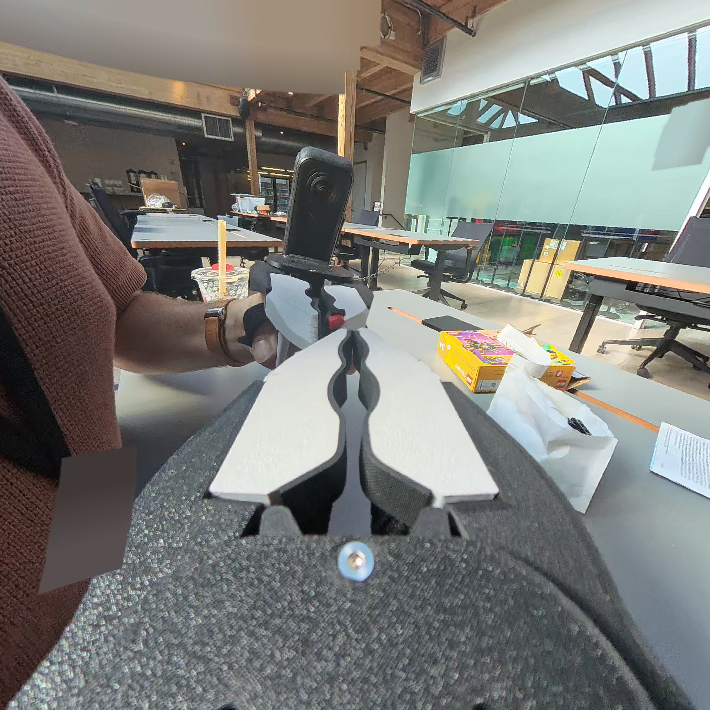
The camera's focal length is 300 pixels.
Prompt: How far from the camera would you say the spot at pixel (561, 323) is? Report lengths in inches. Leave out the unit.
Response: 120.2

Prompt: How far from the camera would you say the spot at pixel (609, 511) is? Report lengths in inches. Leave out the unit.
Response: 10.8

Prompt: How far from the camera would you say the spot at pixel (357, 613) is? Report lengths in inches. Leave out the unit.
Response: 1.7

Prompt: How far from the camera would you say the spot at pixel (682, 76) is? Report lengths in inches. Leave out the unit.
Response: 98.9

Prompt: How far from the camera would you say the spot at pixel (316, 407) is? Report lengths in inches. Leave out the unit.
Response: 3.3

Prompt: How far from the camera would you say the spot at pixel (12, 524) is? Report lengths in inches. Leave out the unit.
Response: 6.2

